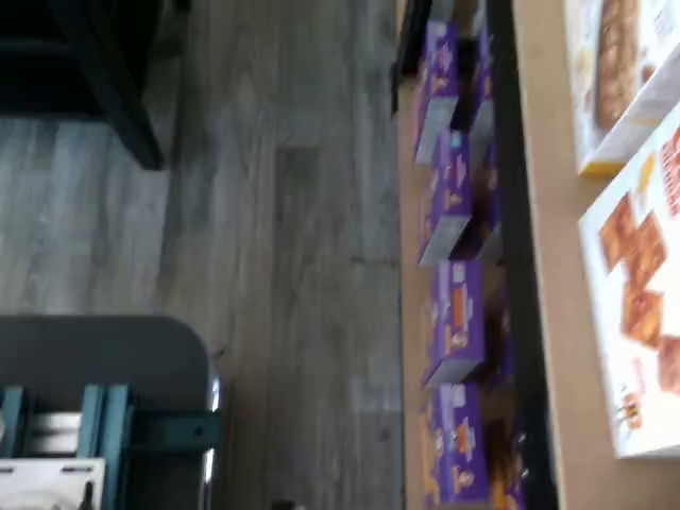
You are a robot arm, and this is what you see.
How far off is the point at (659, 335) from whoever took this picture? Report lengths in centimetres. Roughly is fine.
30
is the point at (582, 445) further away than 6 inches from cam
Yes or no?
Yes
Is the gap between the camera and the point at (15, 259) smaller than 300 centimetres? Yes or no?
Yes
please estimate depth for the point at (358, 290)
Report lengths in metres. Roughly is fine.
1.15
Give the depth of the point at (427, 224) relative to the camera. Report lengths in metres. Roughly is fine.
1.01
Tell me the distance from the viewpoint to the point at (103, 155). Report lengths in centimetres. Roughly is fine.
123
